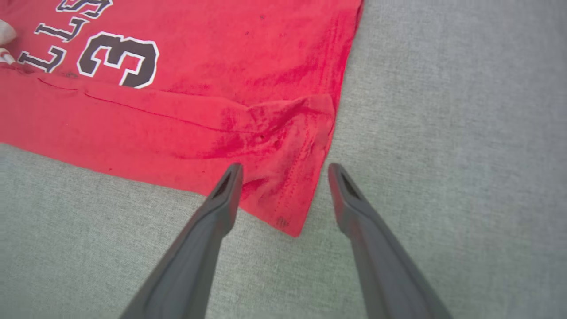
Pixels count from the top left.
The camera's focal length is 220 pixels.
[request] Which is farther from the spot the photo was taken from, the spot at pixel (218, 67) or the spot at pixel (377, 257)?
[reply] the spot at pixel (218, 67)
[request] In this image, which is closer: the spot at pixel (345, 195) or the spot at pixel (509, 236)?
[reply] the spot at pixel (345, 195)
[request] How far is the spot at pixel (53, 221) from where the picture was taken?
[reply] 15.7 cm
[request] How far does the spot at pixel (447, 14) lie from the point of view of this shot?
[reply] 16.2 cm
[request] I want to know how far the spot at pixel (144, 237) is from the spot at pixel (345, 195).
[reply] 13.9 cm
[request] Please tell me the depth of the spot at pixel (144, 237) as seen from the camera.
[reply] 14.6 cm
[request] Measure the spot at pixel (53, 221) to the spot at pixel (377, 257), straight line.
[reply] 22.4 cm
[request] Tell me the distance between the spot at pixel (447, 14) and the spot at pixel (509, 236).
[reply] 16.4 cm
